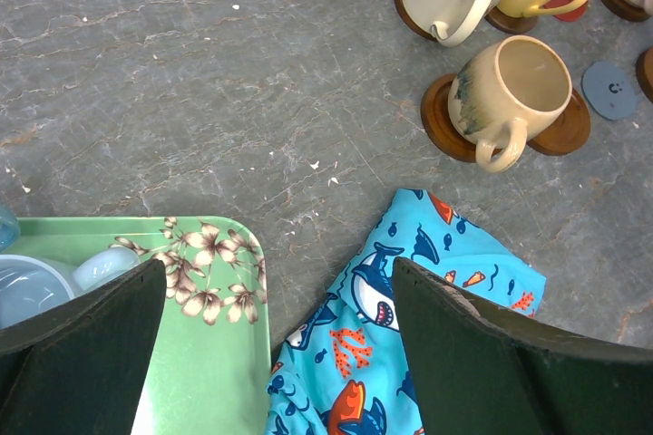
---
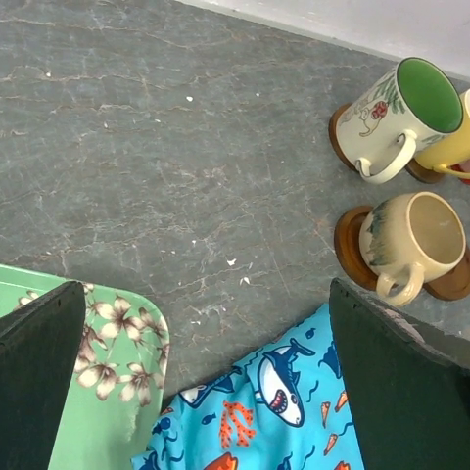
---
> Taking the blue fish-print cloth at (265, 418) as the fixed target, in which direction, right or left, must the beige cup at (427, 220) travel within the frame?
Left.
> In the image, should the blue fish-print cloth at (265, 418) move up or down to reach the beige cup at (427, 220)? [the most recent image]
Up.
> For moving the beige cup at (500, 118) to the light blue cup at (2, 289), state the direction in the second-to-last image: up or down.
Down.
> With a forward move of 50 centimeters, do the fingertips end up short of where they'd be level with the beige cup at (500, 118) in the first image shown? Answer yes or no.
No.
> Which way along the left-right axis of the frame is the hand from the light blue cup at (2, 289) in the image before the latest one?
Right.
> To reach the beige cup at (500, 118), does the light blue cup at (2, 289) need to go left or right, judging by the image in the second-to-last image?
Right.
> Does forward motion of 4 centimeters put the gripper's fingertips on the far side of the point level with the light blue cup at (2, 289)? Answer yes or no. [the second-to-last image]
No.
